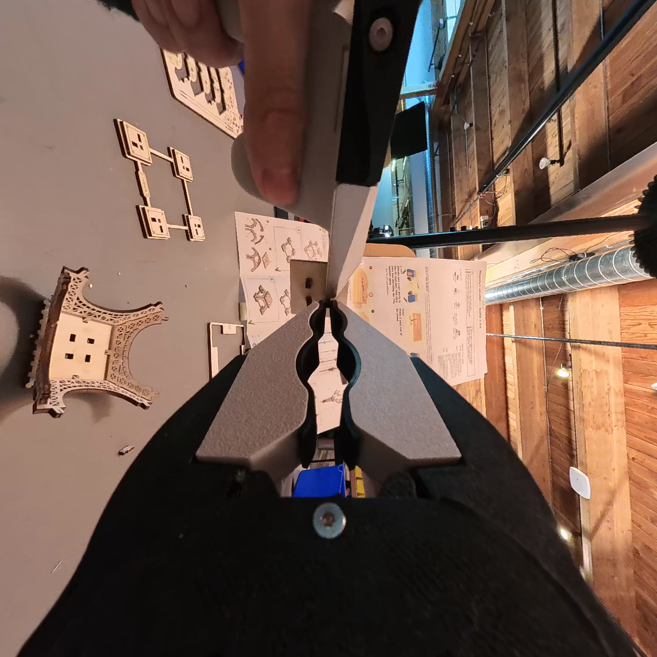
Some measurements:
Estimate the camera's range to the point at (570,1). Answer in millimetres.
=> The z-distance from the camera to the point at (570,1) is 2859 mm.
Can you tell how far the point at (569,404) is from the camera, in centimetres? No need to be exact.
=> From the lens, the point at (569,404) is about 364 cm away.
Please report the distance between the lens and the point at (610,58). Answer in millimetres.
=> Measured from the camera, the point at (610,58) is 2749 mm away.
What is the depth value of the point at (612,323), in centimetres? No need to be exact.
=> Looking through the camera, the point at (612,323) is about 284 cm away.
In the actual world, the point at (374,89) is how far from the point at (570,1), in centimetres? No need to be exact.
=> The point at (570,1) lies at a distance from the point at (374,89) of about 501 cm.
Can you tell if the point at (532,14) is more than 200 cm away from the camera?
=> yes
